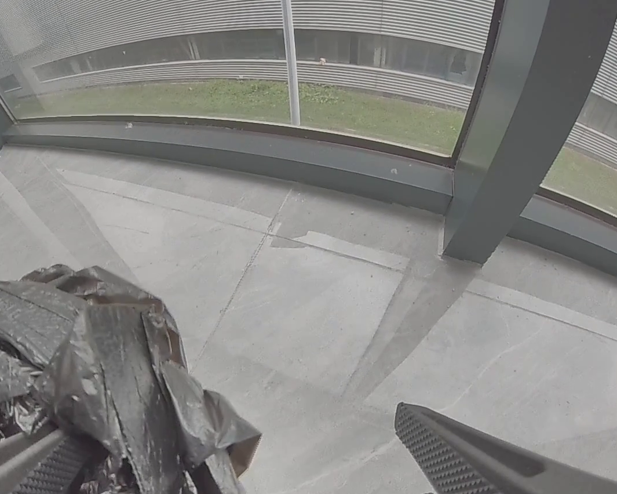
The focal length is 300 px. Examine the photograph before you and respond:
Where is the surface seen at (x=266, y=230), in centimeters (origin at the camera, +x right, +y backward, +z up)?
(-6.1, -44.2, 2.5)

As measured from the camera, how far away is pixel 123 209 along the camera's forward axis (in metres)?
0.480

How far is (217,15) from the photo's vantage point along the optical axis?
0.388 m

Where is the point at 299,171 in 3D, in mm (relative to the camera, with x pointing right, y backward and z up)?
(-12, -486, 123)

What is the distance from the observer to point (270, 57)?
0.439 meters

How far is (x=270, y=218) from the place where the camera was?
17.98 inches

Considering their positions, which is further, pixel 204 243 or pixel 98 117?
pixel 98 117

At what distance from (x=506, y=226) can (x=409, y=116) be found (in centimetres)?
22.9

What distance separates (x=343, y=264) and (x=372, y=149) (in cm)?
21.0

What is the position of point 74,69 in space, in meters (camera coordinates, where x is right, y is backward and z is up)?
(-0.537, -0.519, 0.444)

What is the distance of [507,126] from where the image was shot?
25.6cm

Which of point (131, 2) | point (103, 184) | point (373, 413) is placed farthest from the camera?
point (103, 184)

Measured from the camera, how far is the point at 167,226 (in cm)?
45.2

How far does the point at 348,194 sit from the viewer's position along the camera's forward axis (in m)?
0.482

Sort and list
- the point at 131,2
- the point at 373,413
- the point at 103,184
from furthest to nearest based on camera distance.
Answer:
the point at 103,184 → the point at 131,2 → the point at 373,413

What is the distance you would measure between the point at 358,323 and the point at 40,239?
595 mm

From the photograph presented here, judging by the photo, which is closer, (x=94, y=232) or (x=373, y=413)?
(x=373, y=413)

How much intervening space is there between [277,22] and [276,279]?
375mm

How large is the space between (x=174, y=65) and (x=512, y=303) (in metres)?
0.671

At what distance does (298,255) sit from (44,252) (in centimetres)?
46.8

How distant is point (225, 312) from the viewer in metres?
0.366

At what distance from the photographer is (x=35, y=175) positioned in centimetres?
56.8
